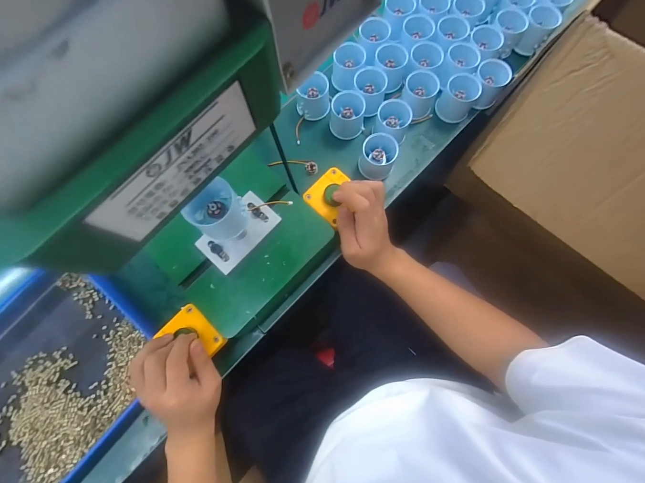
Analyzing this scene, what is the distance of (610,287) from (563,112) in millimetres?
265

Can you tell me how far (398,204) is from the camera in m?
1.124

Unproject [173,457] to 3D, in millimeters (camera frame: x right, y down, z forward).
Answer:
(-177, 258, 360)

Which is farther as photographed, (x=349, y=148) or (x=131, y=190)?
(x=349, y=148)

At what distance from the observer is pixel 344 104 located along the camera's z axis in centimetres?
48.7

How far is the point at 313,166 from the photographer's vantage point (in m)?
0.483

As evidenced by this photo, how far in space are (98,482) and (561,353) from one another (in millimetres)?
846

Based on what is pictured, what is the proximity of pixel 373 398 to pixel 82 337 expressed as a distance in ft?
1.397

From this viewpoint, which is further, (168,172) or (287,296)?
(287,296)

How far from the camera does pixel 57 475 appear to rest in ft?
1.223

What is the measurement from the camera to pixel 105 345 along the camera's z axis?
0.417 m

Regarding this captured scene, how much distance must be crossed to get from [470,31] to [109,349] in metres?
0.736

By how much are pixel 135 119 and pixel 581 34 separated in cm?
48.4

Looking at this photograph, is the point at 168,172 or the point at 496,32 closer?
the point at 168,172

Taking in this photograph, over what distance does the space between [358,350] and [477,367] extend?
0.202 meters

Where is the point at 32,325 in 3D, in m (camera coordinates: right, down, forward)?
(-0.415, 0.120, 0.433)

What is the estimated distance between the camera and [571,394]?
0.281 meters

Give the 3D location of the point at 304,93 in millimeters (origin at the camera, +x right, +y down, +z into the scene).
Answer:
(-29, -240, 490)

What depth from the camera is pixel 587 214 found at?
595 millimetres

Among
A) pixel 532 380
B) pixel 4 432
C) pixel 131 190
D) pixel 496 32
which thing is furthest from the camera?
pixel 496 32

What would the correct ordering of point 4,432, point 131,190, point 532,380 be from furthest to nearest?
point 4,432 > point 532,380 > point 131,190

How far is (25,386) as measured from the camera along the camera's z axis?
40.8 cm

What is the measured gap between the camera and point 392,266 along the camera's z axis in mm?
435
